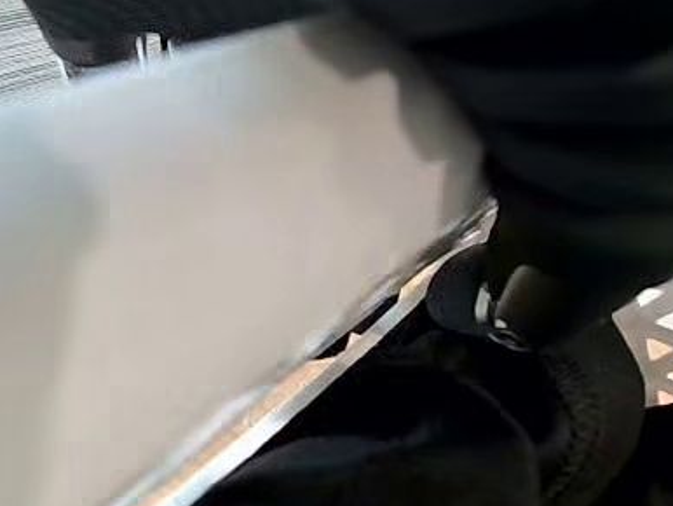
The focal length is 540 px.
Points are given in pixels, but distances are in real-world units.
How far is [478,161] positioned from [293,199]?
0.091ft

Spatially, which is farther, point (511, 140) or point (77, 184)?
point (511, 140)

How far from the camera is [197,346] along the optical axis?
0.06m

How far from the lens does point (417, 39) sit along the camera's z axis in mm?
64

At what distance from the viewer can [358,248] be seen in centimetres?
6.5

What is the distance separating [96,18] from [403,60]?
0.04 metres

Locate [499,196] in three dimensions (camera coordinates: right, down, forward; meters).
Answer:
(0.022, -0.007, 0.076)

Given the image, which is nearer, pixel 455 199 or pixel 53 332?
pixel 53 332

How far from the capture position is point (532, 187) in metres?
0.07

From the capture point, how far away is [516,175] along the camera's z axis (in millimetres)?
73

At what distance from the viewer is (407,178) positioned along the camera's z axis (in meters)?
0.07

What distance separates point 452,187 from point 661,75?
0.03 m

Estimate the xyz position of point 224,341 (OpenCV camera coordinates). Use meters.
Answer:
(-0.013, 0.010, 0.060)

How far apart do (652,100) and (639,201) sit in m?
0.01

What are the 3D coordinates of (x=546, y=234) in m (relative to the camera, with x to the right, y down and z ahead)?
(0.028, -0.002, 0.076)

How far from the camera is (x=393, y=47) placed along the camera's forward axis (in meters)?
0.07

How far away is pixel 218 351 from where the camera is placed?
0.196 feet

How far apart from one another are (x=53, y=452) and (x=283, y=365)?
2.7cm

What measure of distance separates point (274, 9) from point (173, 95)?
2.0 centimetres

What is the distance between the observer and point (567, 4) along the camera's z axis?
0.06 m
